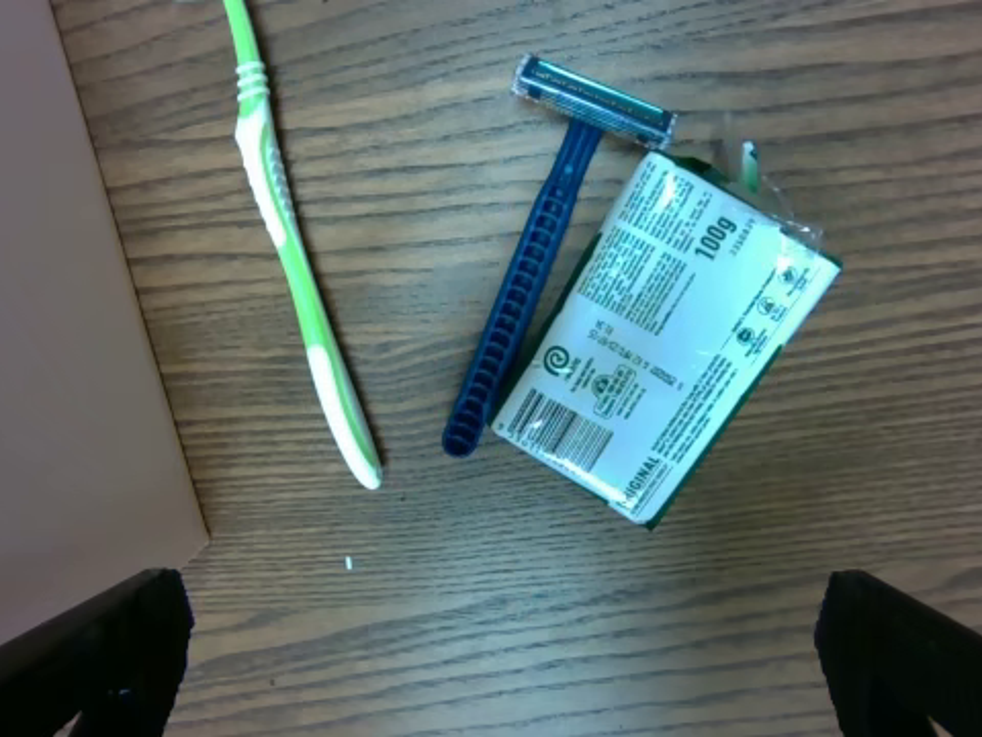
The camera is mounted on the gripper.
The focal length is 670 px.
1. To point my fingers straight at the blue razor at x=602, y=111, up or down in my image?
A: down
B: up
B: up
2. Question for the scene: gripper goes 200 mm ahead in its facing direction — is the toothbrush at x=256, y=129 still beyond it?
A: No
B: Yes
A: No
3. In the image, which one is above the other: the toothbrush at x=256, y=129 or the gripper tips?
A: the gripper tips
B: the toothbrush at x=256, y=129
B: the toothbrush at x=256, y=129
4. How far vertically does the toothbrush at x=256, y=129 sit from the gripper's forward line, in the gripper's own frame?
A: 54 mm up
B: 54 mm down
A: 54 mm up
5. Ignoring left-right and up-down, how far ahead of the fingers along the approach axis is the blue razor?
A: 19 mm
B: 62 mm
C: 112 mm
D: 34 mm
C: 112 mm
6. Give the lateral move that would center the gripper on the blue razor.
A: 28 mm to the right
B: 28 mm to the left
A: 28 mm to the right
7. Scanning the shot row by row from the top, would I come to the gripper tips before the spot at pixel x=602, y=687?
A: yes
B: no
A: yes
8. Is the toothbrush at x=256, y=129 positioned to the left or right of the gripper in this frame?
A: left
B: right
A: left
